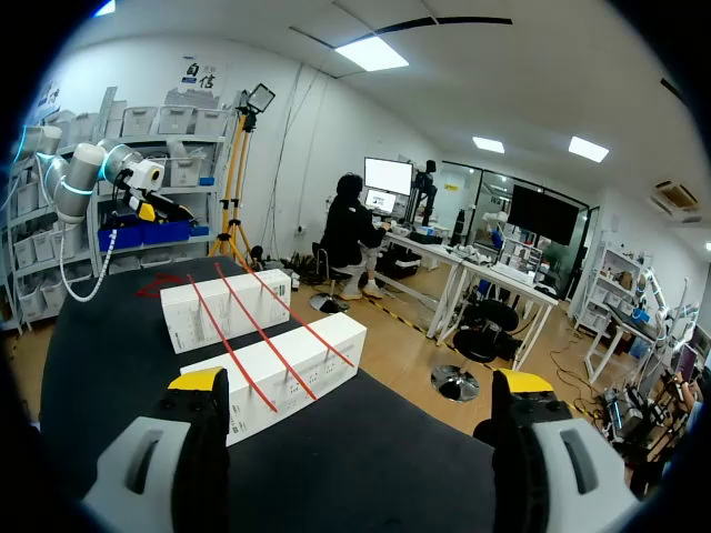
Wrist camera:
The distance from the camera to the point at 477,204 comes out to 5.2 m.
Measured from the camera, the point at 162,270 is 0.6 m away.
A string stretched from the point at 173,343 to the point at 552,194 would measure 6.4 m.
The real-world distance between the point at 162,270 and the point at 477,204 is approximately 6.0 m.
